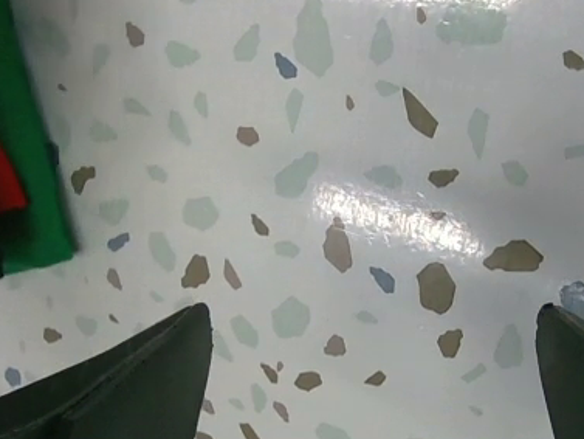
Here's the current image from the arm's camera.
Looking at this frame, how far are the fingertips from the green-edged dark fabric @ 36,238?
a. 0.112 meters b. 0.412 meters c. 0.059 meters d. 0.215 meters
d.
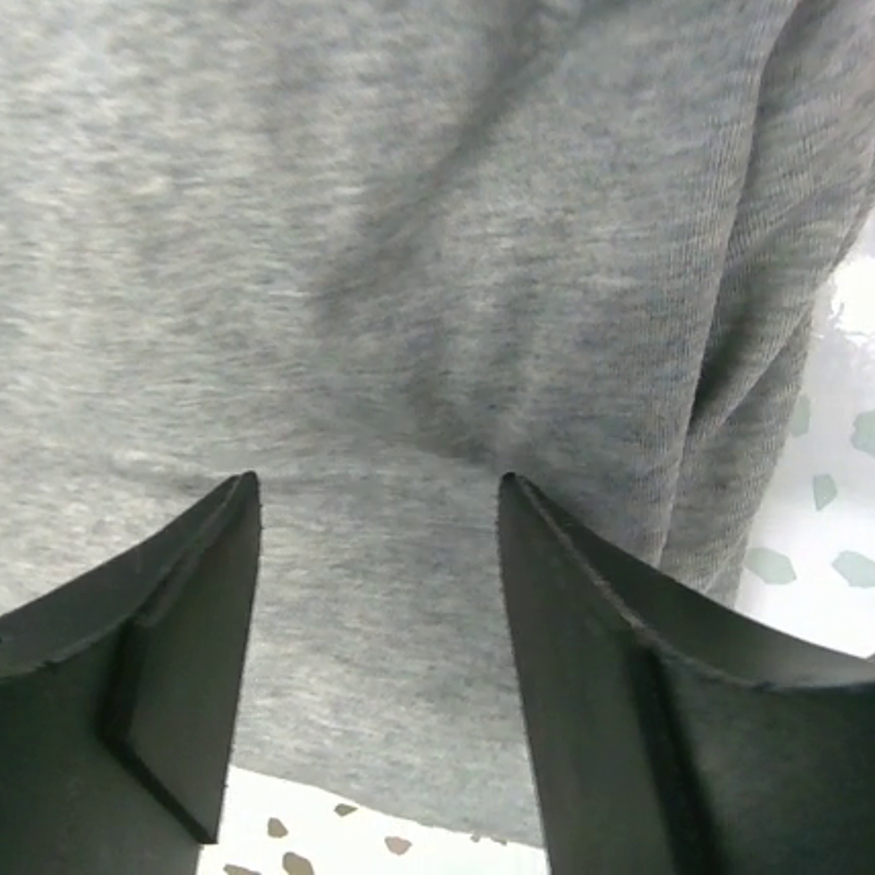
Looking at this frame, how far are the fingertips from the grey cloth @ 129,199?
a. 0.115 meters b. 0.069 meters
b.
